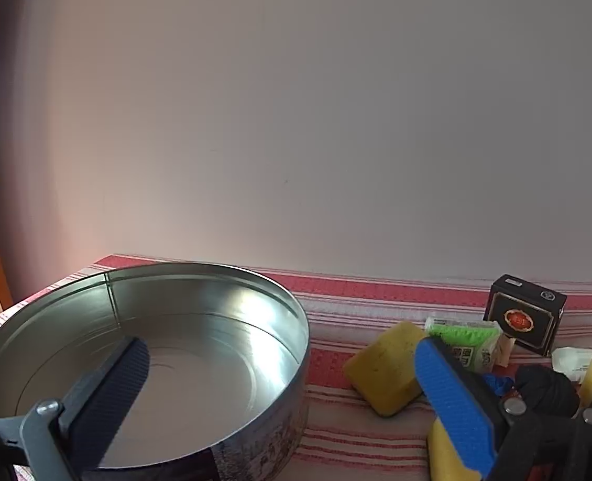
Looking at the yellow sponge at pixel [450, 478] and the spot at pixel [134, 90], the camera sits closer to the yellow sponge at pixel [450, 478].
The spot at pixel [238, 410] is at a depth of 213 mm.
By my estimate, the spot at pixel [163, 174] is 492 mm from the camera.
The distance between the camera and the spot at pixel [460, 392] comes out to 73 mm.
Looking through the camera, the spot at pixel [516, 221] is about 399 mm away.
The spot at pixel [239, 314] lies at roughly 312 mm from the camera.
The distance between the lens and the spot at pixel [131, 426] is 182 mm.
